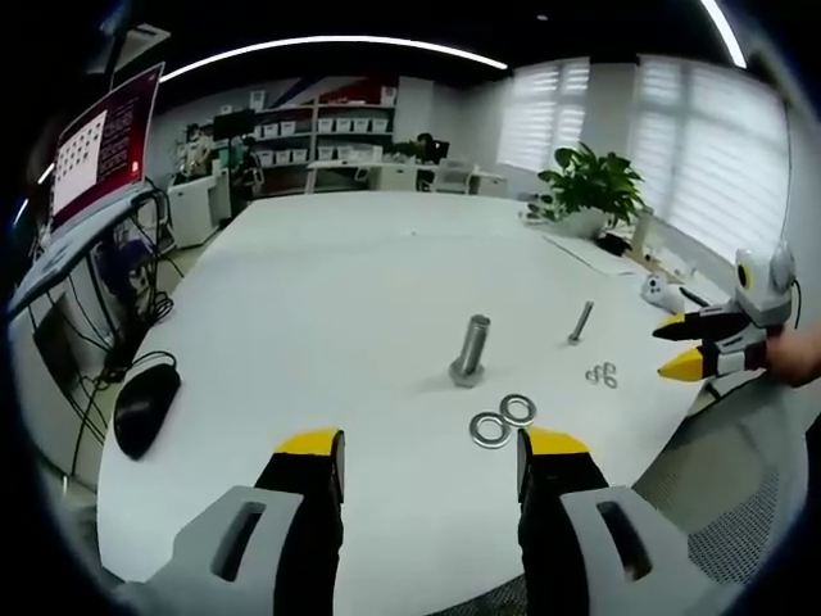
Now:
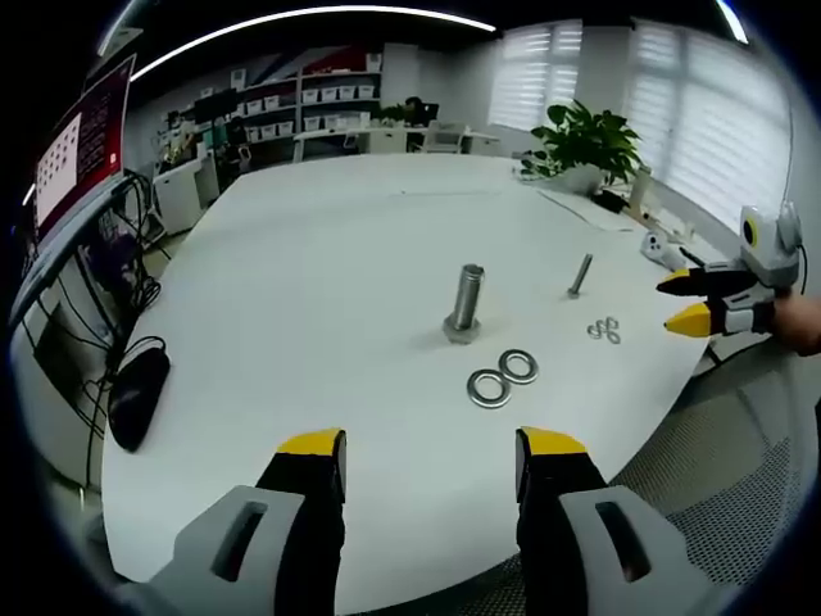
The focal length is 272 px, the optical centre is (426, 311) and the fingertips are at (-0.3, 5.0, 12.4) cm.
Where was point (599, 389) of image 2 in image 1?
[594, 431]
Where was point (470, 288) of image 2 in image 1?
[476, 336]
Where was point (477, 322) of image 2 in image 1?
[482, 368]
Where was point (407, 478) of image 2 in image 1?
[410, 506]
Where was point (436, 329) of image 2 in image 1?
[442, 373]
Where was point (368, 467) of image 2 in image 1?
[372, 494]
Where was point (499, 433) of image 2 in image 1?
[498, 470]
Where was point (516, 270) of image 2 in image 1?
[520, 317]
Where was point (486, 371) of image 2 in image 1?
[488, 414]
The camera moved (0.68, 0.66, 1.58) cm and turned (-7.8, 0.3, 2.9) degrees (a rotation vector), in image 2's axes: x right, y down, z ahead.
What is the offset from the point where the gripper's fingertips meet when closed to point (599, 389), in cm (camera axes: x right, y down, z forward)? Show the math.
In image 1: (594, 431)
Lens distortion: too large to triangulate
Depth ≈ 20.5 cm
Right of the camera ≈ 15.9 cm
Down from the camera ≈ 7.1 cm
Offset = (right, down, depth) - fingertips = (15.9, 7.1, 20.5) - (-0.3, 5.0, 12.4) = (16.2, 2.1, 8.1) cm
Between the fingers? no
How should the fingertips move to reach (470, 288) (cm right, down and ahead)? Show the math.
In image 1: (476, 336)
Lens distortion: small
With the camera's turn undone = (476, 336) rotated by (7.8, -0.3, -2.9) degrees = (475, 296)
Parallax in y = 296 - 288 = 8 px, too small to triangulate
Depth ≈ 20.7 cm
Right of the camera = (x - centre x) × depth / focal length = (470 - 426) × 20.7 / 272 = 3.3 cm
Down from the camera = (y - centre y) × depth / focal length = (288 - 311) × 20.7 / 272 = -1.8 cm
Offset = (right, down, depth) - fingertips = (3.3, -1.8, 20.7) - (-0.3, 5.0, 12.4) = (3.6, -6.8, 8.3) cm
Between the fingers? no
